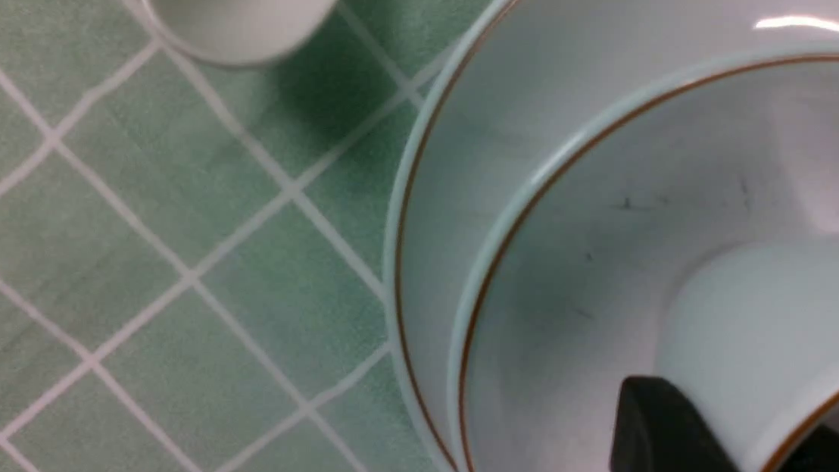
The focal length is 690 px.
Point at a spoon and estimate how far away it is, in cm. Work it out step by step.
Location: (236, 15)
Opposite edges: (150, 16), (326, 16)
Size in the image = 326 − 150 = 176 px
Actual size ≈ 3.6 cm
Depth = focal length × actual size ÷ size in the image = 690 × 3.6 ÷ 176 = 14.1 cm
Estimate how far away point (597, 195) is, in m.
0.160
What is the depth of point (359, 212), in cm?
17.5
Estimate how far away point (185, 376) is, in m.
0.189
